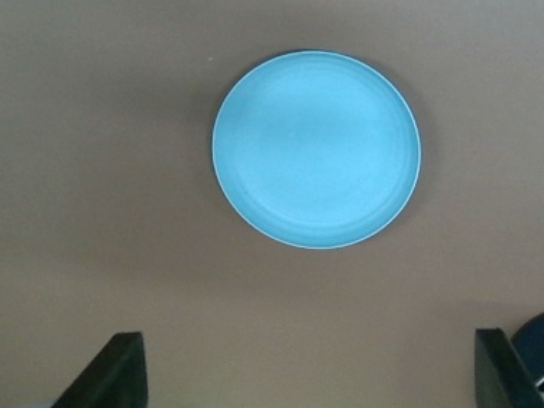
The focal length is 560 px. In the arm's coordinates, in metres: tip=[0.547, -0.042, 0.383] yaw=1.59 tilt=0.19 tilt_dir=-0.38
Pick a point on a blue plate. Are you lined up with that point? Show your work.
Blue plate: pixel (314, 132)
Spot straight below the gripper: (363, 83)
Offset right in the image ≈ -0.047 m
Offset up in the image ≈ -0.049 m
Image right, in the arm's axes = (cos(yaw), sin(yaw)) = (cos(1.59), sin(1.59)) = (-0.019, 1.000)
Image up, in the arm's axes = (-sin(yaw), cos(yaw)) = (-1.000, -0.019)
Move = offset right · image right + offset up · image up = -0.047 · (-0.019, 1.000) + (-0.049) · (-1.000, -0.019) = (0.050, -0.046) m
New position = tip + move = (0.547, -0.042) + (0.050, -0.046) = (0.597, -0.088) m
Distance to move = √(0.050² + (-0.046)²) = 0.068 m
Lined up (within 0.02 m)? 0.068 ≥ 0.02, so no
